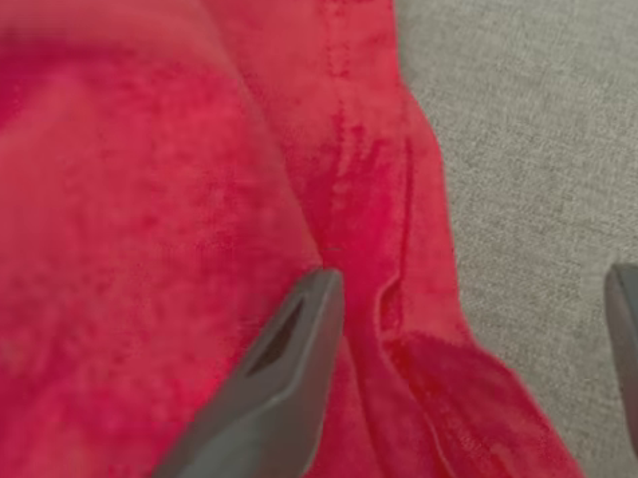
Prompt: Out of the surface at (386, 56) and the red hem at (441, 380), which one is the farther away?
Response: the surface at (386, 56)

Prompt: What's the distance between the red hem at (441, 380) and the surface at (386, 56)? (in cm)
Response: 8.7cm

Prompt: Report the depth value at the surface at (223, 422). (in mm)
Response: 85mm

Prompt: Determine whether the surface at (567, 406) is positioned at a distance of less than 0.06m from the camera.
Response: no

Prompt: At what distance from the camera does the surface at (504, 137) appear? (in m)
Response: 0.160m

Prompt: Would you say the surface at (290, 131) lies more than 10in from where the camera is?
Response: no

